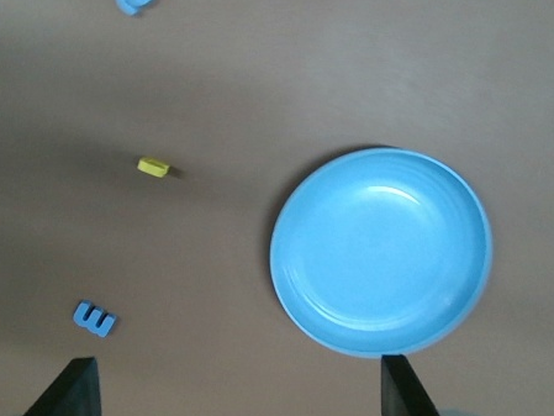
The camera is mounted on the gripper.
**how wide would u say the sky blue plate is
A: 19.7 cm B: 39.3 cm**
A

**How far is the sky blue plate from me, looking through this camera?
A: 153.3 cm B: 82.5 cm C: 44.4 cm D: 284.9 cm**
C

